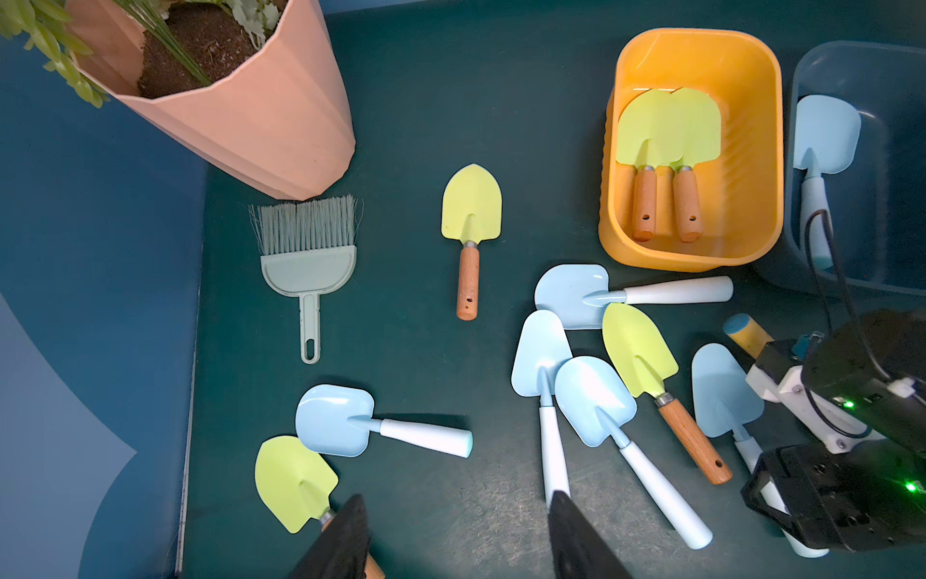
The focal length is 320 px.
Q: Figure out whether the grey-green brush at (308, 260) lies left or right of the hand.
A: Left for the grey-green brush at (308, 260).
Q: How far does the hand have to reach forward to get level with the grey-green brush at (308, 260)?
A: It's 31.5 cm.
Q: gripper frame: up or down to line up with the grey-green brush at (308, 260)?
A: Move the gripper down.
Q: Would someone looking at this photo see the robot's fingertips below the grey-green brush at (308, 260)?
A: Yes.
